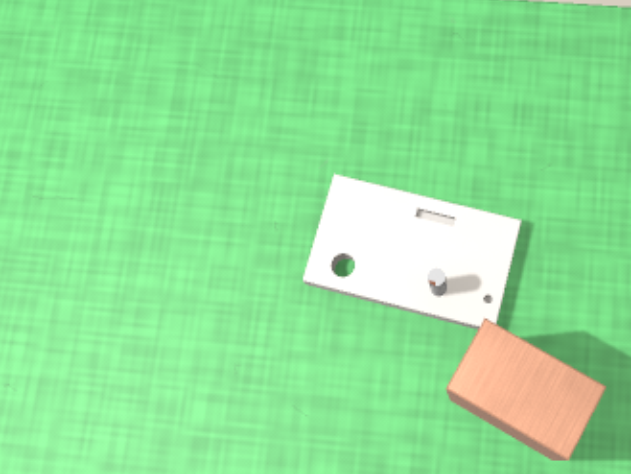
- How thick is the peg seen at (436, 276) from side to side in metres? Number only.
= 0.009
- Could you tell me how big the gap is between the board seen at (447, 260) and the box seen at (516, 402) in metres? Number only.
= 0.005
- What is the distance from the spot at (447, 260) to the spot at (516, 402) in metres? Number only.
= 0.120
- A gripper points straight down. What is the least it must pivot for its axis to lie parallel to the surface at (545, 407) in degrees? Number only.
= 90
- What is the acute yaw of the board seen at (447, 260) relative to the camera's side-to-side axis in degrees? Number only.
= 16
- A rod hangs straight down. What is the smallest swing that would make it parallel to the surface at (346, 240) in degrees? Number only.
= 90
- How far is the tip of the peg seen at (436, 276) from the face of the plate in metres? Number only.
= 0.036
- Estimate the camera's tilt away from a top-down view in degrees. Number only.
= 14
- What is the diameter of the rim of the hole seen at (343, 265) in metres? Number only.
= 0.013
